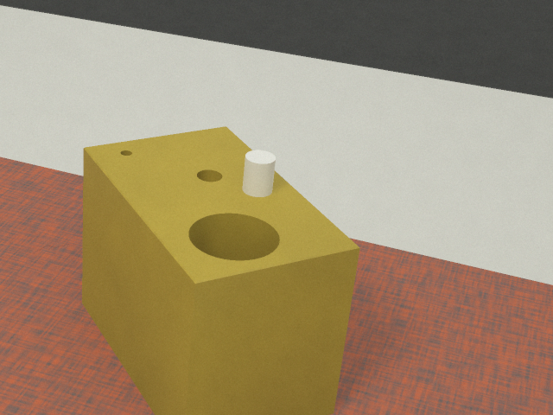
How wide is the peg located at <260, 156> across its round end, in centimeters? 1.1
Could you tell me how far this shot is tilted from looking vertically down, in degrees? 61
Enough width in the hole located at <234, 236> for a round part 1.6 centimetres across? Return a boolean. True
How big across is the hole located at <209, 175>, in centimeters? 0.9
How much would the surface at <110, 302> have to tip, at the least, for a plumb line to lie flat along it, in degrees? 0
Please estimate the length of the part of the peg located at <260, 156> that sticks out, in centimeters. 1.3
